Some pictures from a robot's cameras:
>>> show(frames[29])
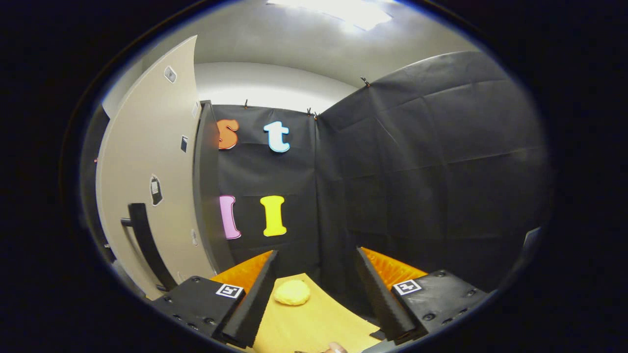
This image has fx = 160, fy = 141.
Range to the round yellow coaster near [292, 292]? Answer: About 0.501 meters.
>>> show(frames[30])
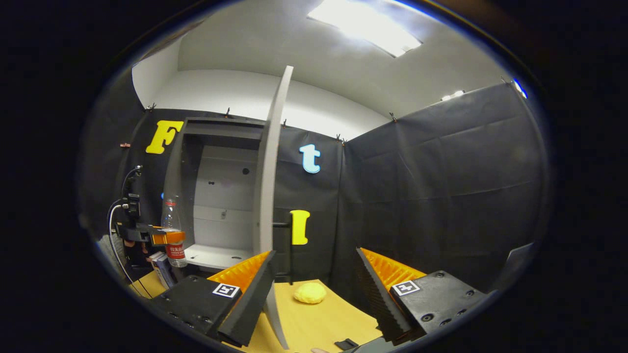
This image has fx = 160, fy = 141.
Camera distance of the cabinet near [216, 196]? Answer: About 0.668 meters.
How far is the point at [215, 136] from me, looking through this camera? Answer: About 0.528 meters.
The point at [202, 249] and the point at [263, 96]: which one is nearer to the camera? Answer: The point at [202, 249].
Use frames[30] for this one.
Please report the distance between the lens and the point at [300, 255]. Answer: About 1.052 meters.
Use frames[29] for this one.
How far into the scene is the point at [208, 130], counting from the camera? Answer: About 0.437 meters.
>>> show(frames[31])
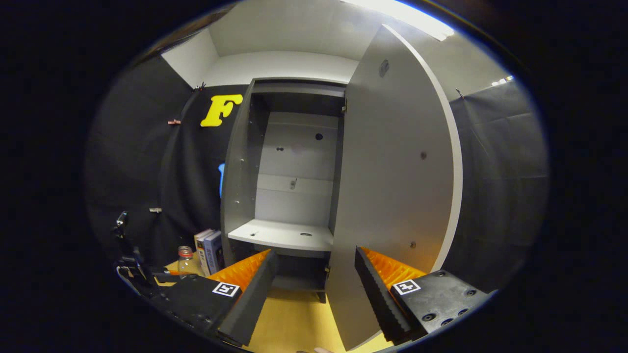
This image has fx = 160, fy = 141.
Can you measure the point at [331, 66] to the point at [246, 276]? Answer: About 1.669 meters.
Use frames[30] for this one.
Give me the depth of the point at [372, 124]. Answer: About 2.000 meters.
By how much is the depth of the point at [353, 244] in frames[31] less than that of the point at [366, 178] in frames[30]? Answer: 0.803 meters.
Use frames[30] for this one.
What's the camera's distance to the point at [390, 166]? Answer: About 0.934 meters.
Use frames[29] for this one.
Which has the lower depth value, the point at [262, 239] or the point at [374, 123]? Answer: The point at [374, 123].
